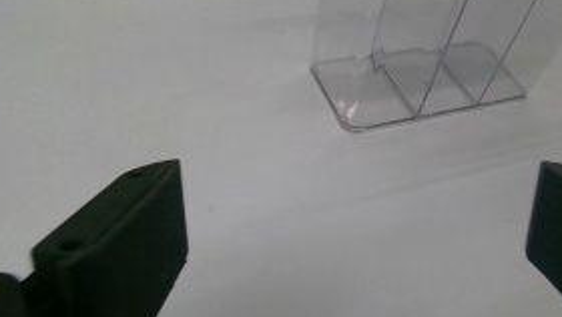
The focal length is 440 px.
**I'd like the distance from the camera to point (259, 147). No need to be exact. Reply in plain English.**
Depth: 22 cm.

**Who is nearer to the camera, point (273, 21) or point (432, 247)? Reply in plain English.**
Point (432, 247) is closer to the camera.

**Looking at this photo, would you say point (454, 107) is nearer to the camera than the organizer at (450, 31)? Reply YES or NO.**
NO

**Which of the two, point (306, 179) or point (209, 281), is further from the camera? Reply in plain English.**
Farther: point (306, 179)

**depth of point (37, 237)
No need to be exact. Reply in plain English.**
It's about 18 cm away.

**Measure the straight-line distance from the organizer at (450, 31) to point (209, 281). No need to be exact. Reply in plain English.**
It's about 15 cm.

